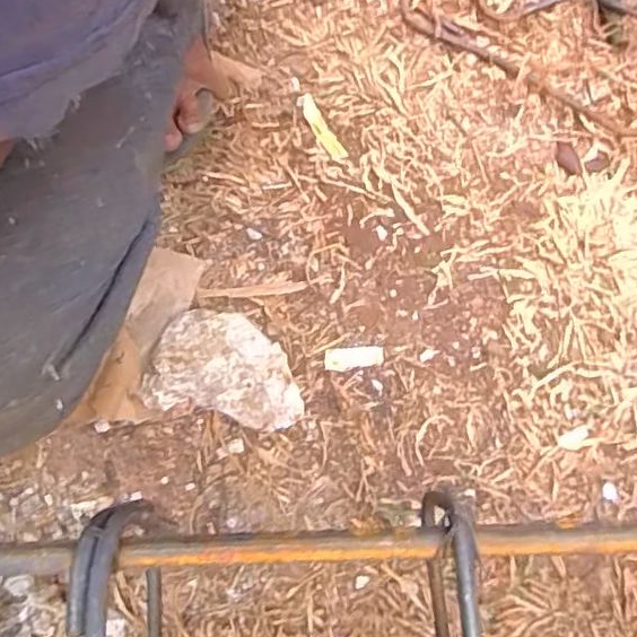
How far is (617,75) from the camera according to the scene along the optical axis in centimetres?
60.5

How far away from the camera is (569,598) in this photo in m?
0.475

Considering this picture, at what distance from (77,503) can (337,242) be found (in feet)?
0.903

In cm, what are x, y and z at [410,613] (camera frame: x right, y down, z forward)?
(6.5, 20.8, 46.1)

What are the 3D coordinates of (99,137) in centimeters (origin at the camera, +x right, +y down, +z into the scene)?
(-9.4, -7.8, 28.2)

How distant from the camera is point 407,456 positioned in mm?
492

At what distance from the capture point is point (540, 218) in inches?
21.99

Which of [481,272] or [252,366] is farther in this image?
[481,272]

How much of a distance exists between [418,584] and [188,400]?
0.212 meters

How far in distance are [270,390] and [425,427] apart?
4.90 inches

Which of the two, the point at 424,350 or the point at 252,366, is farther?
the point at 424,350

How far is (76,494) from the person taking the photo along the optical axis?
46.3 cm

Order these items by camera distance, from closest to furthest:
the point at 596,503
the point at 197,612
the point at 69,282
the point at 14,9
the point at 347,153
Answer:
the point at 14,9
the point at 69,282
the point at 197,612
the point at 596,503
the point at 347,153

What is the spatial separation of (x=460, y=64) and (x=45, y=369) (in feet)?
1.556

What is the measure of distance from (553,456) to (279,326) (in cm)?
23.4

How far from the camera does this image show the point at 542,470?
0.504m

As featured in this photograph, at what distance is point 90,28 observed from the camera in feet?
0.479

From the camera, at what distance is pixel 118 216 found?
0.967 feet

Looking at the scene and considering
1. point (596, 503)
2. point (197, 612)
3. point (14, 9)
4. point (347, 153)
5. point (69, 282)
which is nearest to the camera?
point (14, 9)

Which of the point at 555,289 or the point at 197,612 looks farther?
the point at 555,289

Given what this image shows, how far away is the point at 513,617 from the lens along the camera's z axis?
1.536 ft

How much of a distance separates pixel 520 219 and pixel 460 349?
0.130m

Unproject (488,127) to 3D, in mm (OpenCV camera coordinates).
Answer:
(150, -169, 581)
